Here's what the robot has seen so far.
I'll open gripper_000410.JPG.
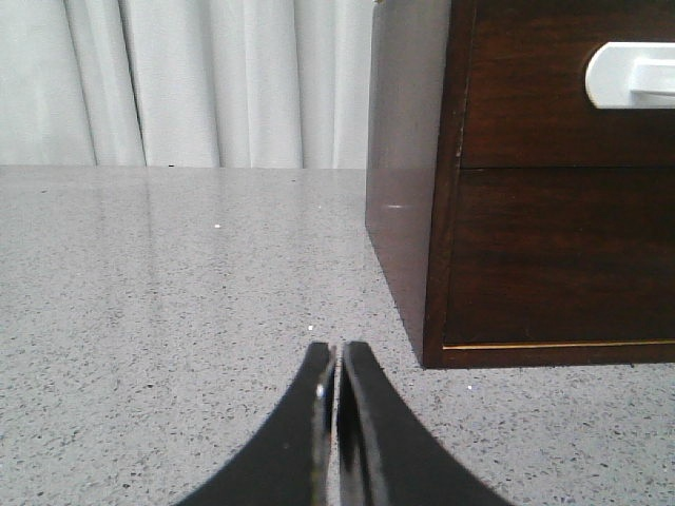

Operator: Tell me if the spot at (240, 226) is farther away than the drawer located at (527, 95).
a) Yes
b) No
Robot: a) Yes
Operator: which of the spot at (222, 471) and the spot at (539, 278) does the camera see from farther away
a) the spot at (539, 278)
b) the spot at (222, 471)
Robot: a) the spot at (539, 278)
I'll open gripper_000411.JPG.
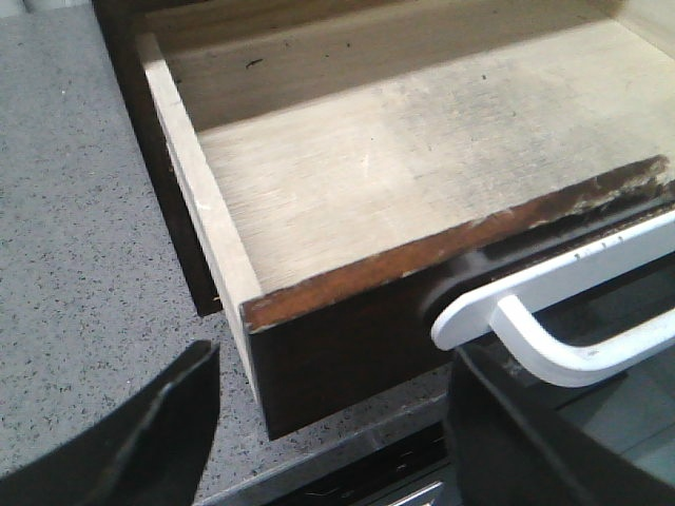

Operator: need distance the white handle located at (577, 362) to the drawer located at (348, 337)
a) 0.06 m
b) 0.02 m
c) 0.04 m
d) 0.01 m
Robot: a) 0.06 m
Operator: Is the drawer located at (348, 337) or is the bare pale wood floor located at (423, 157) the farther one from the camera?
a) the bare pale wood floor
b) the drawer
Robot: a) the bare pale wood floor
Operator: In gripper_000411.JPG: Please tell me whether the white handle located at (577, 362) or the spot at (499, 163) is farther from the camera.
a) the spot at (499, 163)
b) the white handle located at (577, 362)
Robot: a) the spot at (499, 163)
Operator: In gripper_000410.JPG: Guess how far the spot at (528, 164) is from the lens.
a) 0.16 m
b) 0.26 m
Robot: b) 0.26 m
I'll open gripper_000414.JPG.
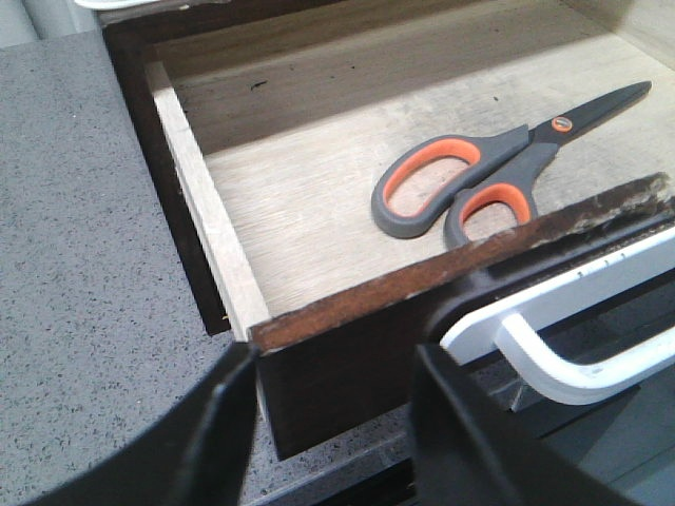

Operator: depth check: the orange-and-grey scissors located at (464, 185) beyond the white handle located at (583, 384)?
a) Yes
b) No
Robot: a) Yes
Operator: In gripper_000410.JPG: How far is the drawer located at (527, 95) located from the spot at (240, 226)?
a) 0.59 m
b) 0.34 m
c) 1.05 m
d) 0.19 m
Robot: b) 0.34 m
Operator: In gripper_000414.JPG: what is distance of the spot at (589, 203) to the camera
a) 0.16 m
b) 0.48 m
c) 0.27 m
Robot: a) 0.16 m
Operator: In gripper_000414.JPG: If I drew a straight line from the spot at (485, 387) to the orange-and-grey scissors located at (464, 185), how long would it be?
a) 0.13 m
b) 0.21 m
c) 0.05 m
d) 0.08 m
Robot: a) 0.13 m
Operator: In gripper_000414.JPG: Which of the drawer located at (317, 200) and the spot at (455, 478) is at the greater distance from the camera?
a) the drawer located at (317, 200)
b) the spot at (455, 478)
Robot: a) the drawer located at (317, 200)
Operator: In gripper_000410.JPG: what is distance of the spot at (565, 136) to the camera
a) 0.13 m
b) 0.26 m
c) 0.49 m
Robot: b) 0.26 m
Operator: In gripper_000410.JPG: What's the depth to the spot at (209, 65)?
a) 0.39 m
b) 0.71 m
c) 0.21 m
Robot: b) 0.71 m
